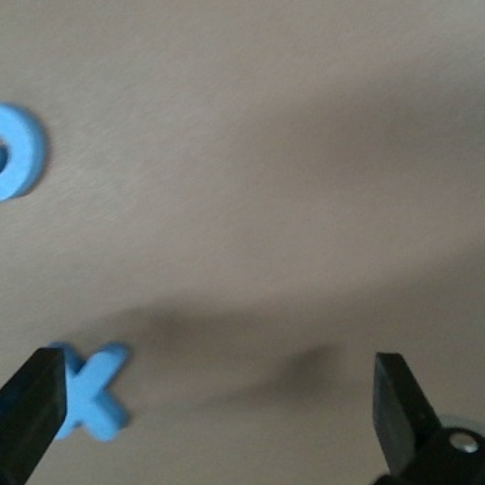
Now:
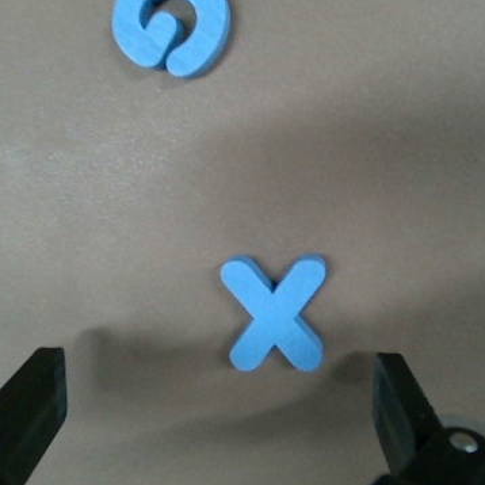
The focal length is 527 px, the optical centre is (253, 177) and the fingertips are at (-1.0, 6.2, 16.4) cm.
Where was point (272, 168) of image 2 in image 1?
[82, 272]
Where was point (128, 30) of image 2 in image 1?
out of view
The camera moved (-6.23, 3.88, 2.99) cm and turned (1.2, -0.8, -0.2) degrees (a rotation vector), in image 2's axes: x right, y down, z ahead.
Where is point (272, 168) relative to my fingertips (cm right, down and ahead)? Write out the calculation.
Match in image 1: (82, 272)
Lens distortion: small
With the camera's turn undone = (82, 272) rotated by (-1.2, 0.8, 0.2) degrees = (89, 282)
Shift in x = 89 − 272 = -183 px
Pixels from centre = 89 − 253 = -164 px
Depth = (focal length × move right − pixels from centre × move ahead) / shift = (527 × (-6.23) − (-164) × 2.99) / (-183) = (-3283.21 − (-490.36)) / (-183) = -2792.85 / (-183) = 15.3 cm
Right of the camera = (x − centre x) × depth / focal length = (272 − 253) × 15.3 / 527 = 0.6 cm
Down from the camera = (y − centre y) × depth / focal length = (168 − 177) × 15.3 / 527 = -0.3 cm
Offset = (right, down, depth) − fingertips = (0.6, -0.3, 15.3) − (-1.0, 6.2, 16.4) = (1.6, -6.5, -1.1) cm
Would closing now pinch that exact spot? no
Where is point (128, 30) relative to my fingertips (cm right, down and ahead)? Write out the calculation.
Match in image 1: out of view, so can't triangulate
Depth by eye ≈ 14.5 cm
Right of the camera = (x − centre x) × depth / focal length = (128 − 253) × 14.5 / 527 = -3.4 cm
Down from the camera = (y − centre y) × depth / focal length = (30 − 177) × 14.5 / 527 = -4.0 cm
Offset = (right, down, depth) − fingertips = (-3.4, -4.0, 14.5) − (-1.0, 6.2, 16.4) = (-2.4, -10.2, -1.9) cm
Would closing now pinch that exact spot? no
